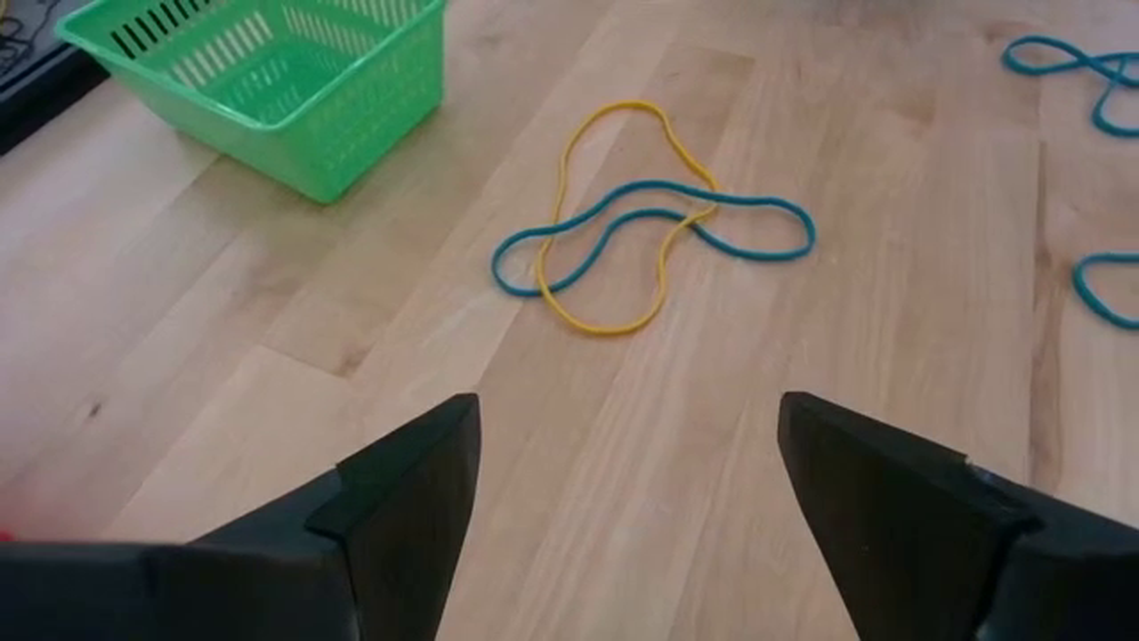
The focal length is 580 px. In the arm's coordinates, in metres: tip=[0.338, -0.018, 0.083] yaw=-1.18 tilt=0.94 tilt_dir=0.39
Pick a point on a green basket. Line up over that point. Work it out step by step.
Green basket: at (298, 81)
Where the gripper would land: (609, 545)
Gap right in the picture ≈ -0.167 m
Gap up in the picture ≈ 0.253 m
Picture right, in the arm's axes = (cos(yaw), sin(yaw)) = (cos(-1.18), sin(-1.18)) = (0.381, -0.925)
Picture up, in the arm's axes = (-sin(yaw), cos(yaw)) = (0.925, 0.381)
Move = gap right × picture right + gap up × picture up = -0.167 × (0.381, -0.925) + 0.253 × (0.925, 0.381) = (0.170, 0.251) m
Target = tip + move = (0.338, -0.018) + (0.170, 0.251) = (0.508, 0.233) m
Length of the move = √(0.170² + 0.251²) = 0.303 m
Lined up already (within 0.02 m)? 0.303 ≥ 0.02, so no
